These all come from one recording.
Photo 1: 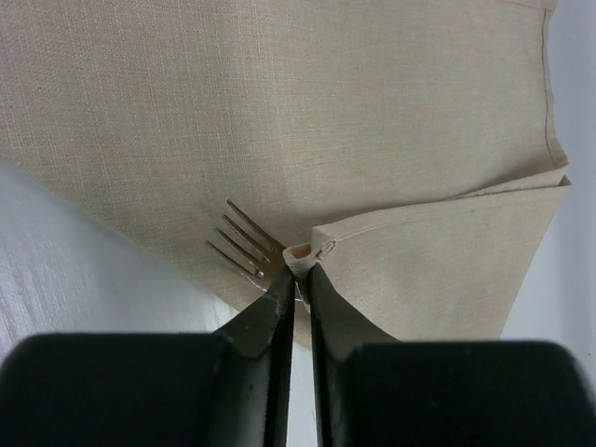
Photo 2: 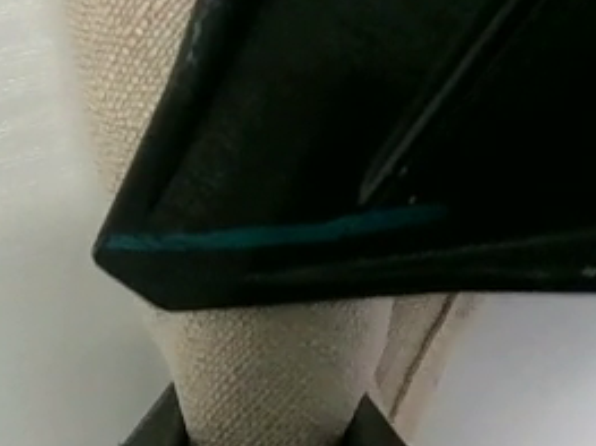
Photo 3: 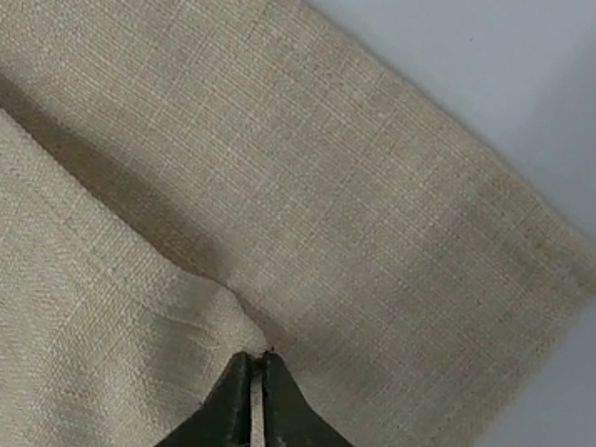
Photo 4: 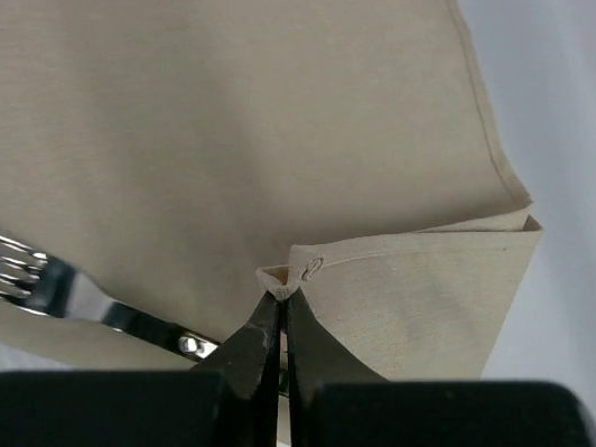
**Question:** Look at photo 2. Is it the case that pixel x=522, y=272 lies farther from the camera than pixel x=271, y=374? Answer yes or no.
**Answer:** No.

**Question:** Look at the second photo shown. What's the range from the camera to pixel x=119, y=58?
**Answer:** 106 mm.

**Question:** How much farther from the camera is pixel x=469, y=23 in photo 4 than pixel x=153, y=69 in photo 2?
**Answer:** 218 mm.

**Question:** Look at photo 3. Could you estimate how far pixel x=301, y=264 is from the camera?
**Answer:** 148 mm.

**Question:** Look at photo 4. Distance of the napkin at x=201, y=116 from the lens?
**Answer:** 221 mm.

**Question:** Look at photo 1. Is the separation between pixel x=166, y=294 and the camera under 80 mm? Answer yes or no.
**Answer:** No.

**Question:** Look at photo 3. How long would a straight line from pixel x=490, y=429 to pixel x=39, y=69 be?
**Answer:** 132 mm.

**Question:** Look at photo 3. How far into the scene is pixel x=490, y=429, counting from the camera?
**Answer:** 152 mm.

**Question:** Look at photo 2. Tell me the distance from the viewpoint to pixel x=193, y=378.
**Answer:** 115 mm.

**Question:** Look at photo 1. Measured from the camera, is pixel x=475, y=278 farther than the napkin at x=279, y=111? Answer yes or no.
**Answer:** Yes.

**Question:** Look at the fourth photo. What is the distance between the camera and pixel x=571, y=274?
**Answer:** 336 mm.

